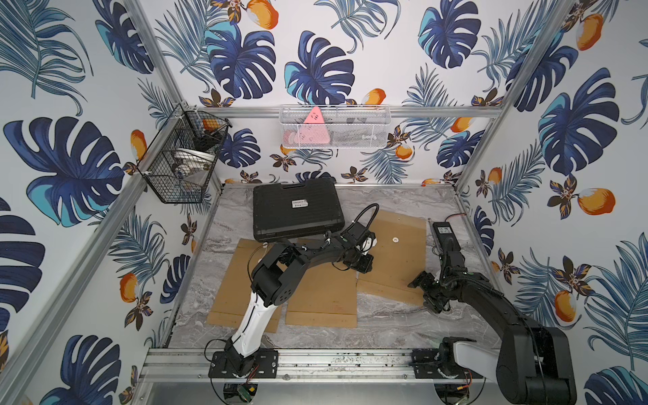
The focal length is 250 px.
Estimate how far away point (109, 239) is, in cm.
59.7
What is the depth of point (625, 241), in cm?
55.6
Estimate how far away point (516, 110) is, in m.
0.903
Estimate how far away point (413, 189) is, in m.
1.231
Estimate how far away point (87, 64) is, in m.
0.586
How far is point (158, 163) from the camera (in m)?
0.776
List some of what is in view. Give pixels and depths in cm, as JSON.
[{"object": "black power adapter brick", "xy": [445, 231], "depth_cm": 104.4}, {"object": "black wire basket", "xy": [176, 165], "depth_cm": 85.3}, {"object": "pink triangular power strip", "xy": [313, 130], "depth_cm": 93.1}]
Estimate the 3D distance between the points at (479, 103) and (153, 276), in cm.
129.8
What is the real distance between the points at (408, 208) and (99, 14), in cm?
117.7
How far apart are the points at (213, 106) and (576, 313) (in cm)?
131.3
